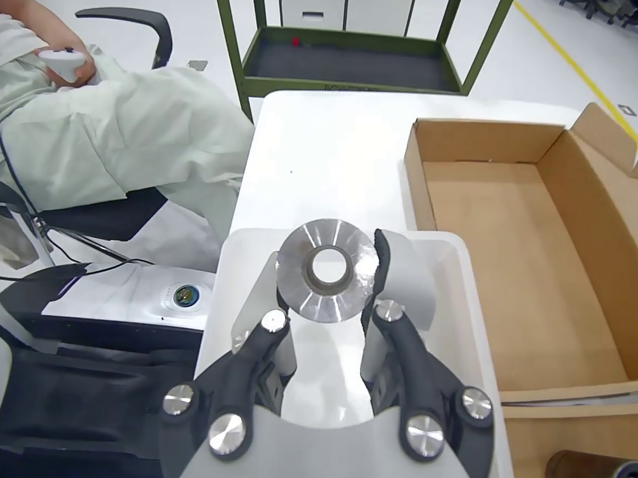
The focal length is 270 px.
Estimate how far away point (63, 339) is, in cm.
57.1
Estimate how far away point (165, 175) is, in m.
0.438
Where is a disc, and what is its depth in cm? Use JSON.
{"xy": [316, 300], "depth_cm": 10.1}
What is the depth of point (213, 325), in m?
0.186
